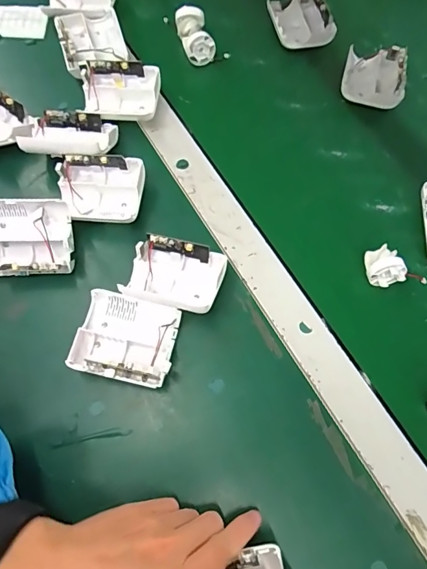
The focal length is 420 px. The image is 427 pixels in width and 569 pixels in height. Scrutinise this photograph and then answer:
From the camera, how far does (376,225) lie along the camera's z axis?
0.424 meters

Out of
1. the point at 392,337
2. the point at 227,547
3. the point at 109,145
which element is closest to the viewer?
the point at 227,547

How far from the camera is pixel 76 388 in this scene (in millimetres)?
362

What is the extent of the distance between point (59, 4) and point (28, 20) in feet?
0.190

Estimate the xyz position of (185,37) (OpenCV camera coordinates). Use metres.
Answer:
(-0.032, -0.292, 0.493)

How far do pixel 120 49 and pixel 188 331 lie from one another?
0.346 m

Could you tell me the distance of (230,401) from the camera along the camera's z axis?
0.357 m

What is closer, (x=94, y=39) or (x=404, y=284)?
(x=404, y=284)

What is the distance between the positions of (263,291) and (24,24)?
1.502 ft

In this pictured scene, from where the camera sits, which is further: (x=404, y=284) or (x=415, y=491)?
(x=404, y=284)

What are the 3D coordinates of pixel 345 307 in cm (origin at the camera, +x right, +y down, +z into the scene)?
(12.7, 2.2, 39.6)

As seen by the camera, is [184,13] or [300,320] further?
[184,13]

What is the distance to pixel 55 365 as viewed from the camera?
371 millimetres

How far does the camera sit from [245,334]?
376 mm

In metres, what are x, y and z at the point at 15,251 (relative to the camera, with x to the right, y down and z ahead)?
(-0.184, -0.031, 0.396)

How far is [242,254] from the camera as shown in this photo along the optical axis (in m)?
0.404

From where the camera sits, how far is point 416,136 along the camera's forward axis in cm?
47.1

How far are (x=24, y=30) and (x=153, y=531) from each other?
1.917ft

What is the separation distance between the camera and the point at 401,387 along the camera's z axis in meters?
0.372

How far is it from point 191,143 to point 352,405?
0.312 meters

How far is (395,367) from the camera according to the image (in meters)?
0.378

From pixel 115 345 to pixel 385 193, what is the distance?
0.316 metres

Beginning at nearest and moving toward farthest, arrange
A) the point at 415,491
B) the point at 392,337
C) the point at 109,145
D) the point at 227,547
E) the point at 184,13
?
the point at 227,547 → the point at 415,491 → the point at 392,337 → the point at 109,145 → the point at 184,13
